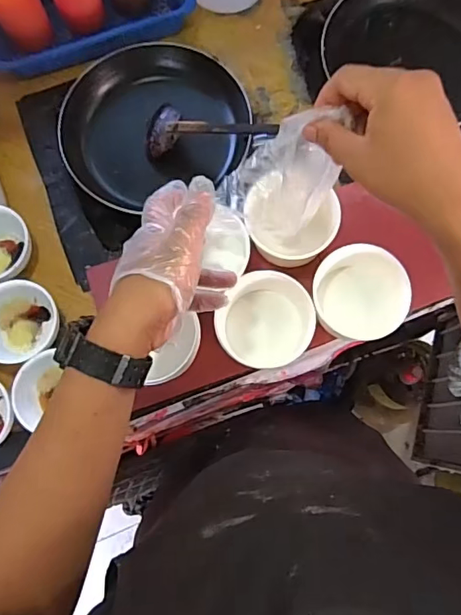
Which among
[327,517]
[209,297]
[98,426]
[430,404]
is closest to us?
[327,517]

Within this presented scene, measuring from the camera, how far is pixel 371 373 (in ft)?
4.010

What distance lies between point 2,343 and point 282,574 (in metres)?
0.448

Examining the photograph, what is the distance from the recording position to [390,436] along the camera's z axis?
57.74 inches

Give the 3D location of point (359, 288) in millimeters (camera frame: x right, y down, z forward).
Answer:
(155, -21, 588)

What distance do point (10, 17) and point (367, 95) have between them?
1.729ft

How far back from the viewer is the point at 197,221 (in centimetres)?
40.5

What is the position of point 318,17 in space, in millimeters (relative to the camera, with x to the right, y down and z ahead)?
(123, -397, 690)

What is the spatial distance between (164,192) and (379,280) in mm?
266

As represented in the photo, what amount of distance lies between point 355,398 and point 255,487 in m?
0.936

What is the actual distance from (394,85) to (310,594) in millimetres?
305

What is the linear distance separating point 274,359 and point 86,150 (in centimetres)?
35.3

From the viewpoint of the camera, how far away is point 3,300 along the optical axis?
1.952 feet

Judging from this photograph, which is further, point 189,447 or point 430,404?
point 430,404

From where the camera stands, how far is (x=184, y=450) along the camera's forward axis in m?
0.958

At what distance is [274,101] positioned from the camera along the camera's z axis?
67.5cm

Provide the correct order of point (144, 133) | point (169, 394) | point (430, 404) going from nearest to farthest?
point (169, 394)
point (144, 133)
point (430, 404)

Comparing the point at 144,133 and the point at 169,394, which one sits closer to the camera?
the point at 169,394

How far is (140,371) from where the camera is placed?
403 millimetres

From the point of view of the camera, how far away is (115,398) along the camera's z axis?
0.386 meters

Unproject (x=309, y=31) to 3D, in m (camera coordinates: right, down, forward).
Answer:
(0.110, -0.378, 0.692)

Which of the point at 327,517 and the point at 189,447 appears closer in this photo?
the point at 327,517

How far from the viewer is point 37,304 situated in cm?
61.2
